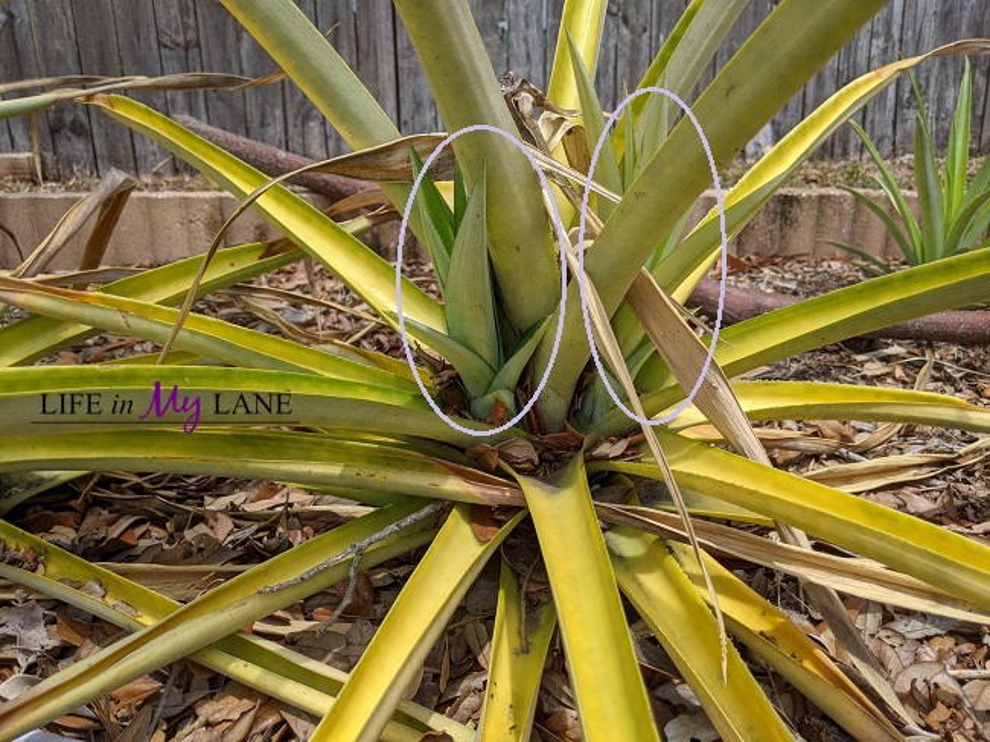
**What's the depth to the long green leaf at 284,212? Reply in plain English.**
The camera sees the long green leaf at 284,212 at a depth of 119.9 cm.

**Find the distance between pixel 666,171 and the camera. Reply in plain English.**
The camera sees pixel 666,171 at a depth of 90.0 cm.

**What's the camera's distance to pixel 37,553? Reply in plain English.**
The z-distance from the camera to pixel 37,553 is 110.4 cm.

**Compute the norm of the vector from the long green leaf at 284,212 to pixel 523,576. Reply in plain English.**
The 3D distance between the long green leaf at 284,212 and pixel 523,576 comes to 44.1 cm.

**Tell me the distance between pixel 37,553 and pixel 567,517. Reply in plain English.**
Between pixel 37,553 and pixel 567,517, the distance is 50.1 cm.

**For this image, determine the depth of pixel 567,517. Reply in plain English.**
Pixel 567,517 sits 101.2 cm from the camera.

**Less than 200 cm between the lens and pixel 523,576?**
yes

